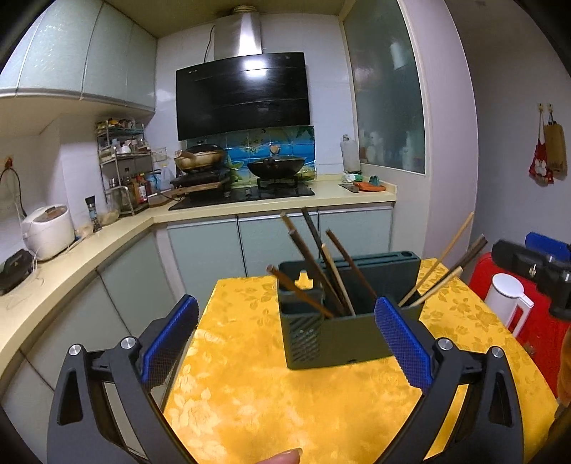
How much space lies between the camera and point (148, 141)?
1284 mm

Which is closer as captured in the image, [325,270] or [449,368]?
[449,368]

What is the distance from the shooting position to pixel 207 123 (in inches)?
46.46

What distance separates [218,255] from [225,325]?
655mm

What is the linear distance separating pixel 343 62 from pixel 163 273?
1.795m

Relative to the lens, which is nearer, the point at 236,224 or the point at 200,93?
the point at 236,224

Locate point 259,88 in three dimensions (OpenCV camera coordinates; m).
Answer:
(-0.156, -0.910, 1.120)

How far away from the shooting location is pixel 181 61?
1.083m

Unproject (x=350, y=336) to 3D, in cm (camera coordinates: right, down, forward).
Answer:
(9.2, 13.8, 27.6)

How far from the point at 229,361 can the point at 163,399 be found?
80.6 centimetres

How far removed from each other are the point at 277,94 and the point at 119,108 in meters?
0.973

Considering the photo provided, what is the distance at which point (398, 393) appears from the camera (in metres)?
0.233

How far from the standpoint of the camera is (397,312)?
0.293 feet

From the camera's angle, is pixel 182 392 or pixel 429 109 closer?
pixel 182 392

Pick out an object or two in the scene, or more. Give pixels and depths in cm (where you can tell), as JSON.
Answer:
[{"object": "dark green utensil holder", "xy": [332, 332], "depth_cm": 27.2}, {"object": "rice cooker", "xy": [48, 232]}, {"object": "spice rack", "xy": [123, 167], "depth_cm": 102.7}, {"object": "white kettle", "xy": [507, 299]}, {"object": "yellow floral cloth", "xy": [250, 375], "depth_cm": 30.3}, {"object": "red plastic stool", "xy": [535, 332]}]

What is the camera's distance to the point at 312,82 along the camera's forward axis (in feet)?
4.029

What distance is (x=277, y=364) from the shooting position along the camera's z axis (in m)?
0.323

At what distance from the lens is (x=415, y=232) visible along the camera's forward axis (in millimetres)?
823
